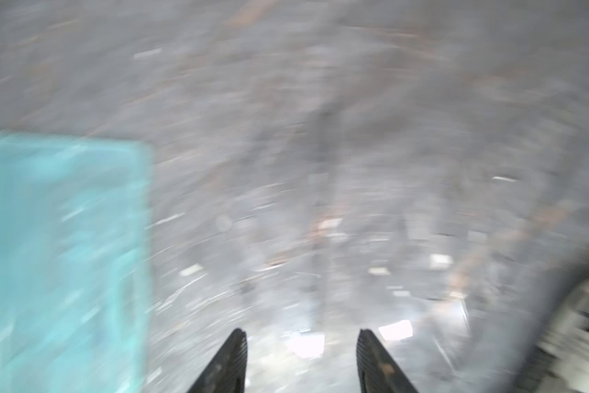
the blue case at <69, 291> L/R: left
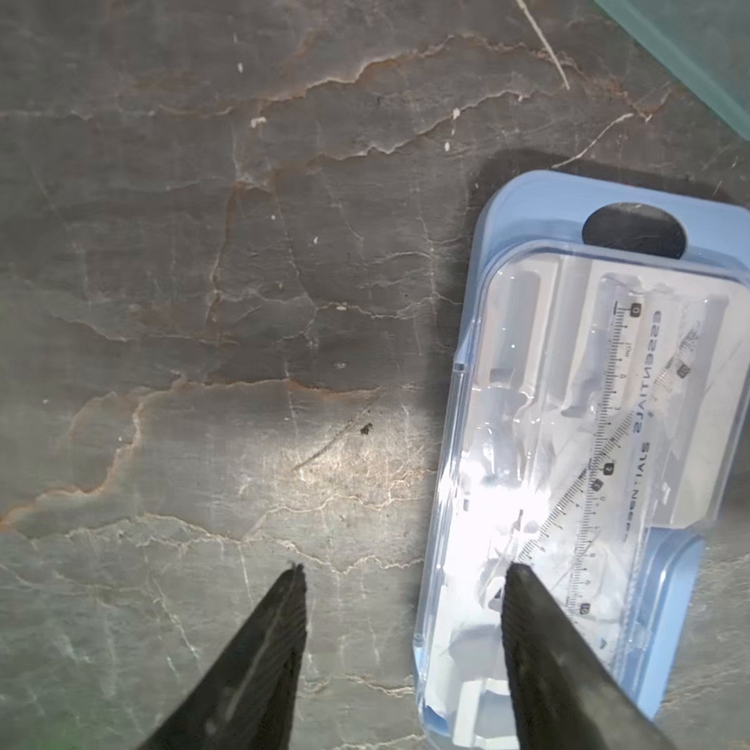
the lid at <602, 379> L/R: right
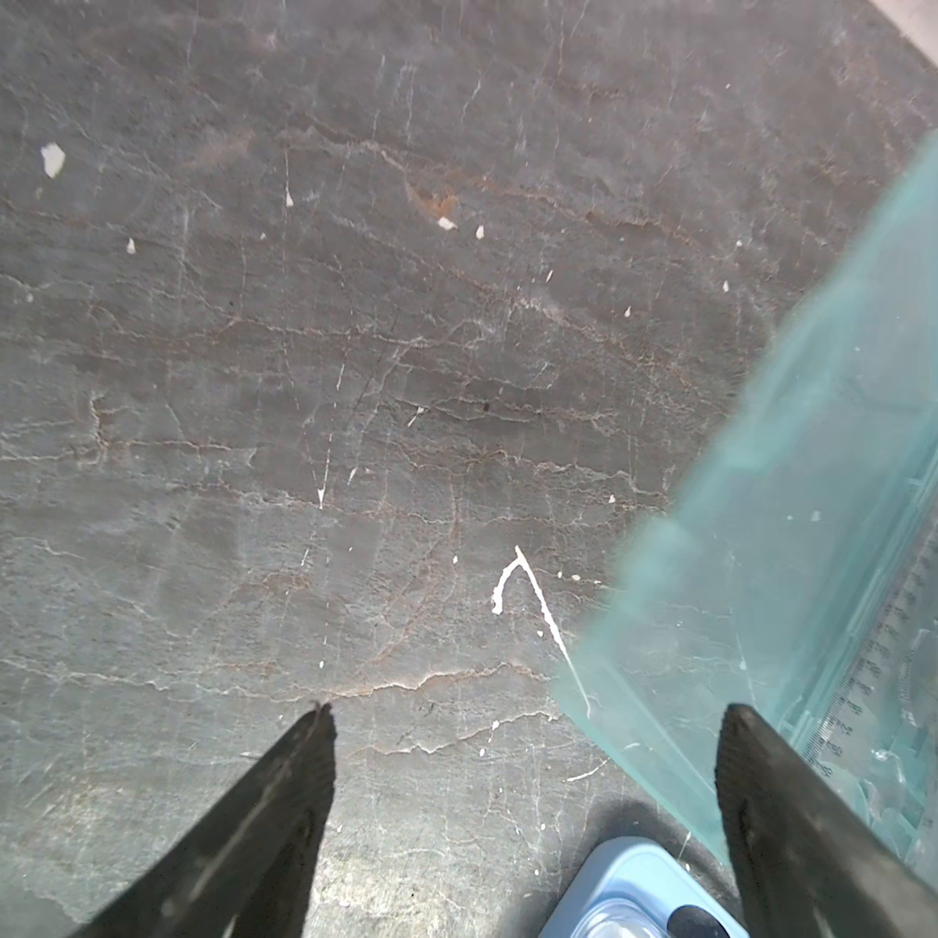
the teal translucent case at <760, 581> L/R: right
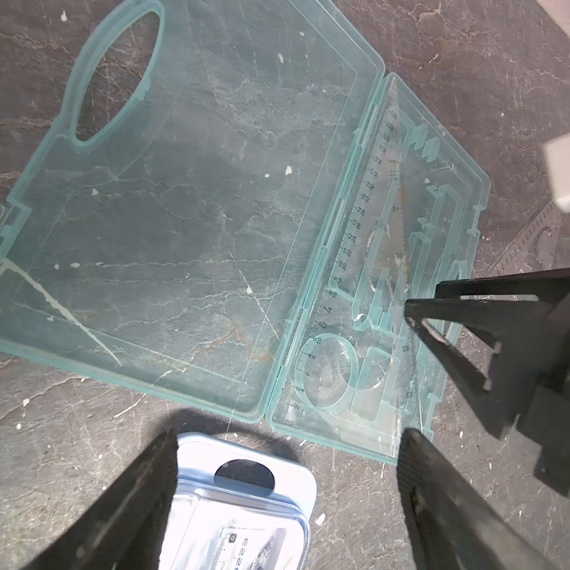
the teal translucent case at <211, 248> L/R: left
